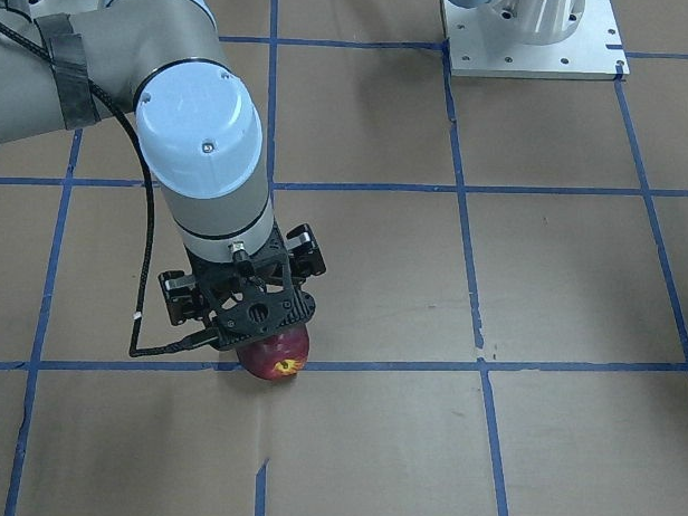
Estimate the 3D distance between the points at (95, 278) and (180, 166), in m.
0.458
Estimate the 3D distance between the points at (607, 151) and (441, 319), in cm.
34.4
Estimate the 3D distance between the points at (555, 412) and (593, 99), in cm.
46.2
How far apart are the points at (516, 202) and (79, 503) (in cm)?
60.9
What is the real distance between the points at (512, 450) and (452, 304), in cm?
17.7
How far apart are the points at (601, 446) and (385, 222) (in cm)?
35.0
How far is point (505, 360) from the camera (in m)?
0.869
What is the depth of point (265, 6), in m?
1.114
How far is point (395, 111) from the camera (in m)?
1.039
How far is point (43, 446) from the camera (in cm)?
79.8
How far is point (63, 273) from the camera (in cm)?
89.8
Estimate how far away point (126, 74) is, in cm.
53.9
